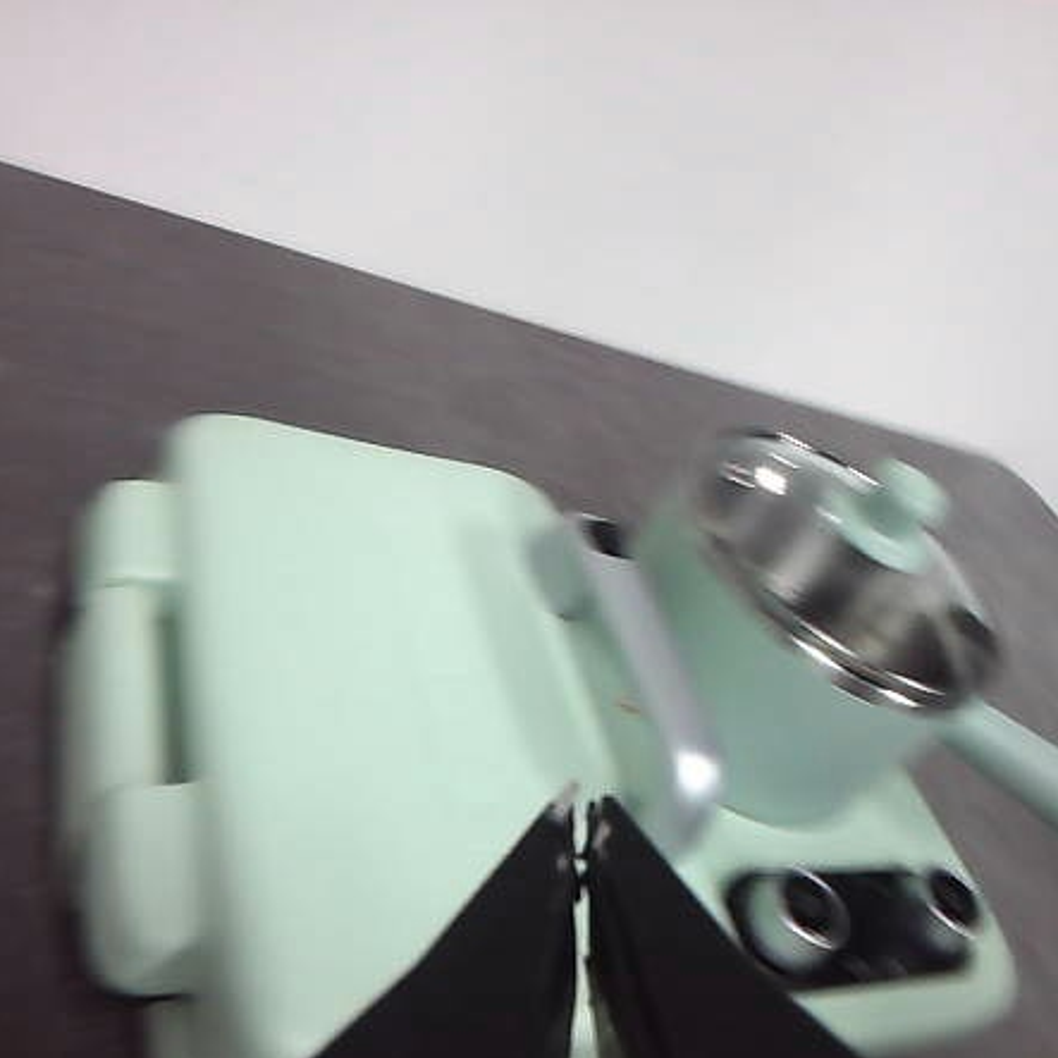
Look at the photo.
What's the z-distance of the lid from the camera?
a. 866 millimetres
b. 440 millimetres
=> b
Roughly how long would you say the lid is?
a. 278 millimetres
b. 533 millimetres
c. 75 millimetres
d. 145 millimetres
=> d
